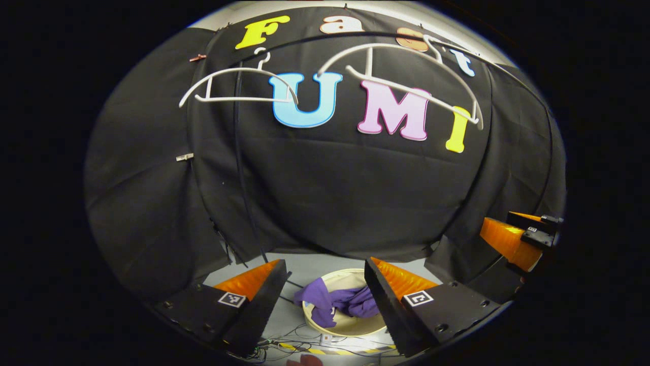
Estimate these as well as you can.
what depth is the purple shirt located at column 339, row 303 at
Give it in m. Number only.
0.482
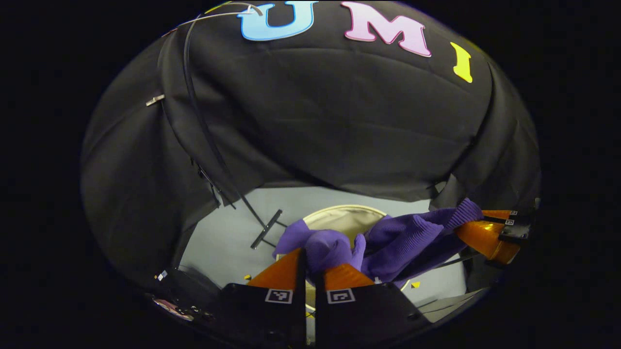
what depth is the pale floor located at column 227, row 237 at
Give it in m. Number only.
0.803
